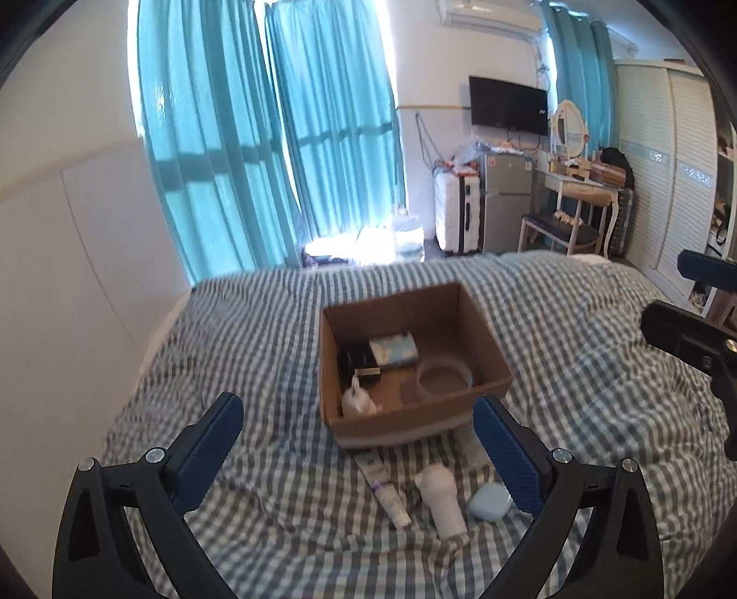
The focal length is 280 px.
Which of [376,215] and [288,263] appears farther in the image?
[376,215]

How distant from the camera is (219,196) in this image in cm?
107.1

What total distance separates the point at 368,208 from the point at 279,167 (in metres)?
0.857

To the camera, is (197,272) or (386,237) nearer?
(197,272)

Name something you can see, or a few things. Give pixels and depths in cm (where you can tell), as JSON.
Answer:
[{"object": "tissue pack", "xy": [394, 348], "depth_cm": 43.9}, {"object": "clear round container", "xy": [444, 378]}, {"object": "small rounded case", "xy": [490, 501], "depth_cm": 25.0}, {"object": "tube", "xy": [384, 488], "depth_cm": 29.9}, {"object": "bottle", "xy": [441, 499], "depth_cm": 26.4}, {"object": "bed", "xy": [575, 368], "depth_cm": 32.0}]

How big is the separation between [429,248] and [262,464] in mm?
2136

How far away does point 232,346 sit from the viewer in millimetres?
494

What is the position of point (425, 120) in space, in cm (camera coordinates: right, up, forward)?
(53.1, 151.5, 177.1)

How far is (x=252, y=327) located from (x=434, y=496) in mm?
438

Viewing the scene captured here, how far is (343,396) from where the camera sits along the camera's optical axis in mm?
361

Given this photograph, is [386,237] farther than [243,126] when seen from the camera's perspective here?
Yes

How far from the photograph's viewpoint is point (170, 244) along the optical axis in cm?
73.6

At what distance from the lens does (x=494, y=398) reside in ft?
0.322

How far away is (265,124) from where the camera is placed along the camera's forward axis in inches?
58.74

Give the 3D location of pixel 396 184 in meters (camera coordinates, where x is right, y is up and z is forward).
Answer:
(0.329, 1.108, 2.197)

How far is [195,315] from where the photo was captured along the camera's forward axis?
2.008ft

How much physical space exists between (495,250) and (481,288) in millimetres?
1737

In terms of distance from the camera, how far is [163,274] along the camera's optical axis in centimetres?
70.6
